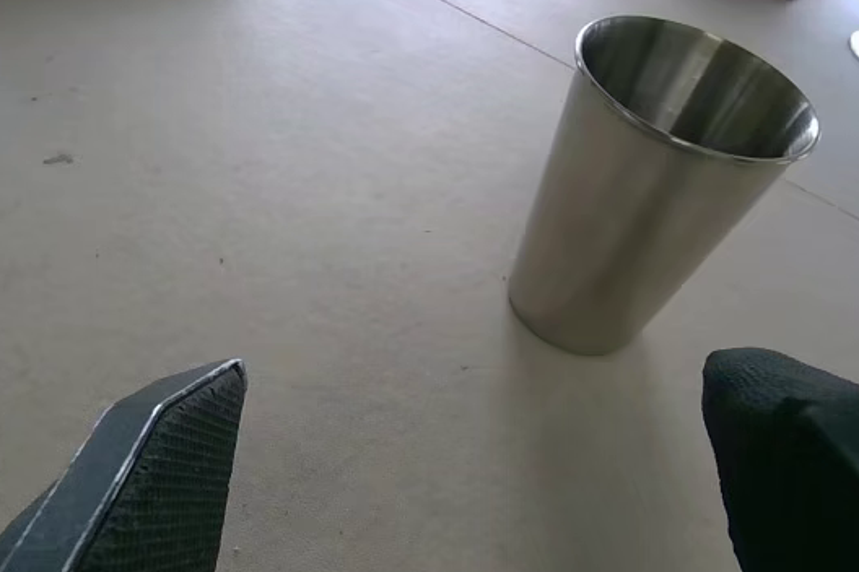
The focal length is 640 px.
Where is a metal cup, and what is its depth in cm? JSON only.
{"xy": [601, 239], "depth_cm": 16.6}
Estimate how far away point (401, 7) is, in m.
0.316
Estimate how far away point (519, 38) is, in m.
0.317
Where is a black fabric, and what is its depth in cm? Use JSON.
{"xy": [828, 470], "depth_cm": 6.5}
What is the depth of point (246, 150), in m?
0.223
